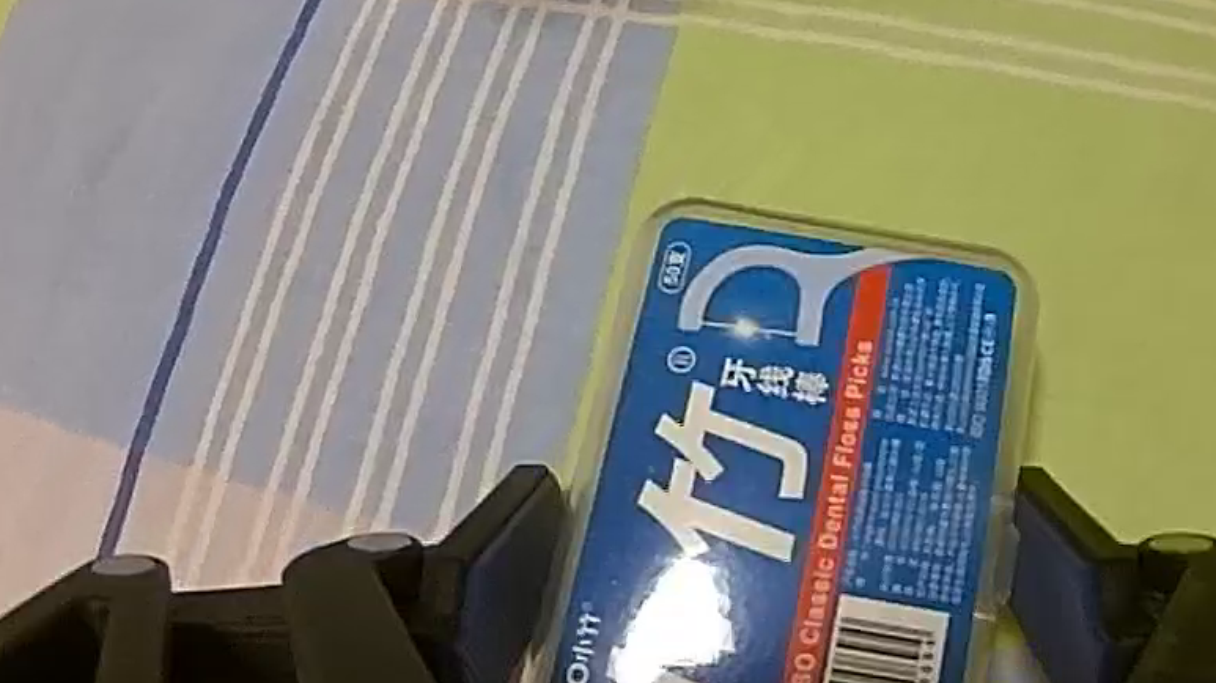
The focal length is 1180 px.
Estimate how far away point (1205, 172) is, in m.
0.20
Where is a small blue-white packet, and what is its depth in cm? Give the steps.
Location: (788, 559)
Edges: (581, 496), (1003, 577)
Size in pixels = √((1003 - 581)² + (577 - 496)²) = 430 px
Physical size ≈ 5.1 cm
Distance from the camera = focal length · physical size / size in pixels = 1180 · 5.1 / 430 = 14.0 cm
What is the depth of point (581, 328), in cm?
18.3
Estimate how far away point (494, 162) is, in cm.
19.7
